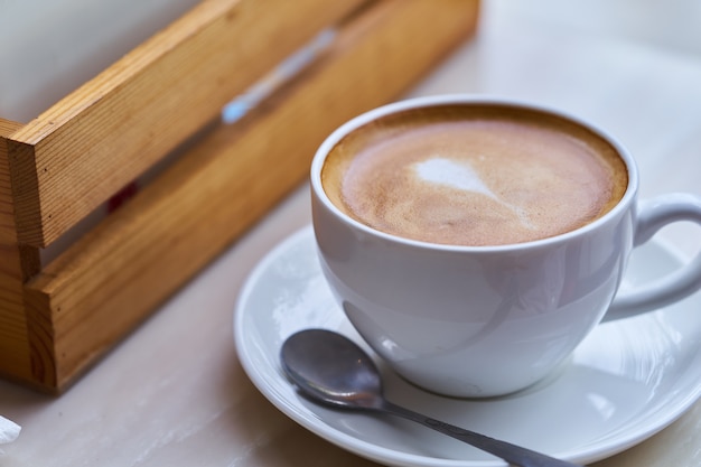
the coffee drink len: 8.5 centimeters
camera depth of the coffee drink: 45.6 centimeters
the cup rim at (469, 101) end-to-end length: 9.3 centimeters
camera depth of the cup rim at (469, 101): 48.4 centimeters
